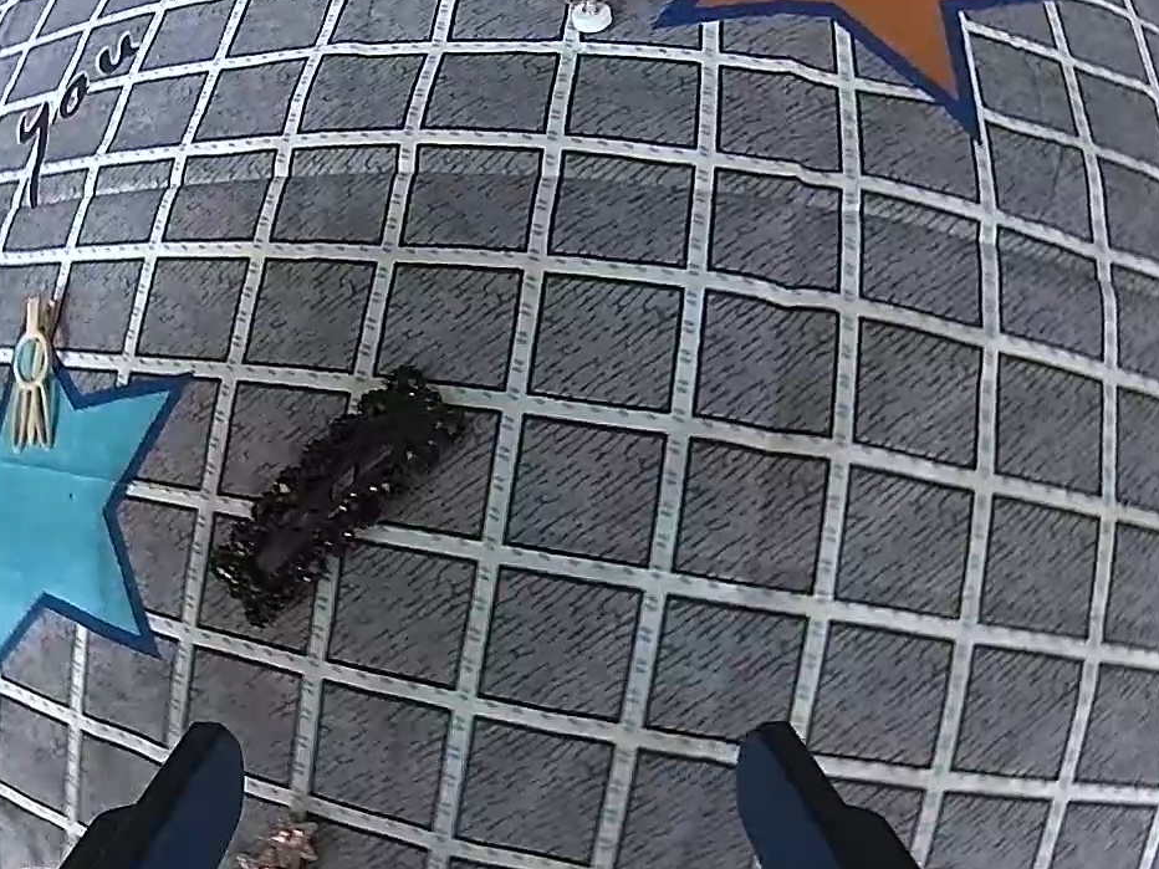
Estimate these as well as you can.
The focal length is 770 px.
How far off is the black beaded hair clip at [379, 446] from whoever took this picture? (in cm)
About 19.8 centimeters.

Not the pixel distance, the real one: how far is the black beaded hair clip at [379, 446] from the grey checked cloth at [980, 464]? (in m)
I'd say 0.159 meters.

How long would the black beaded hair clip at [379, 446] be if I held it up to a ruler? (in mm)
78 millimeters end to end.

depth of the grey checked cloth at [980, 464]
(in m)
Looks like 0.169 meters.

